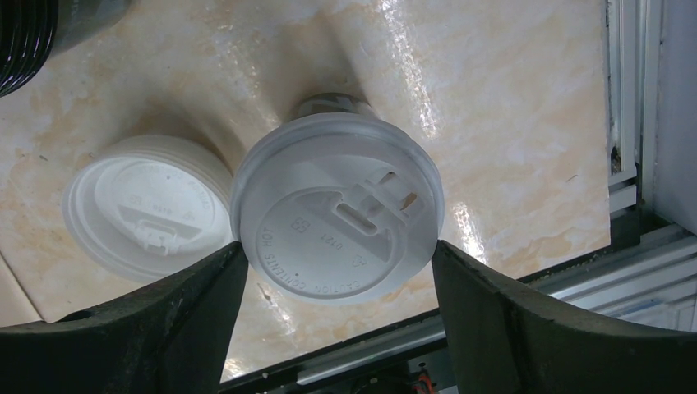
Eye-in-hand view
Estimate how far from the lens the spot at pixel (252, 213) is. That's 12.7 centimetres.
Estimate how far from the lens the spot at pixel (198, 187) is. That's 20.1 centimetres.
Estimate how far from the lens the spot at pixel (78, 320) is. That's 6.9 centimetres.
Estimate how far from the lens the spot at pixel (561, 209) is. That's 27.6 centimetres.
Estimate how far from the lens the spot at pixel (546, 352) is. That's 6.5 centimetres.
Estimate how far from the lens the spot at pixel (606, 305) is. That's 33.9 centimetres.
